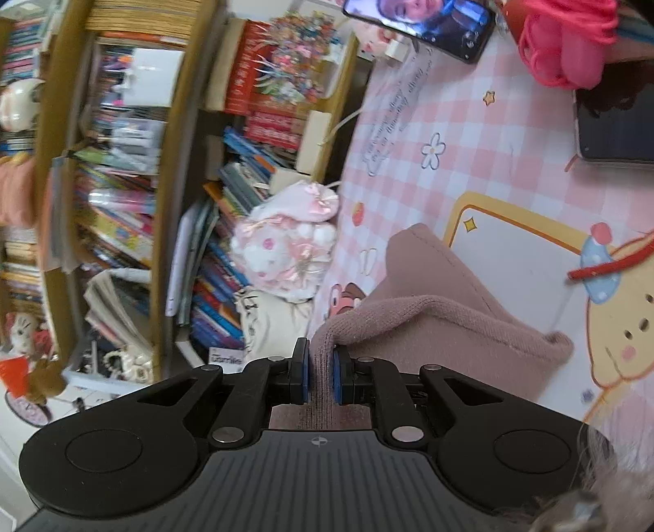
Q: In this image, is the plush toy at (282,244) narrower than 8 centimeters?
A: No.
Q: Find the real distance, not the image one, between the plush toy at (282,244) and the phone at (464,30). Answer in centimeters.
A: The plush toy at (282,244) and the phone at (464,30) are 41.0 centimeters apart.
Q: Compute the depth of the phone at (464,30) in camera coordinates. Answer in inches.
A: The estimated depth of the phone at (464,30) from the camera is 8.2 inches.
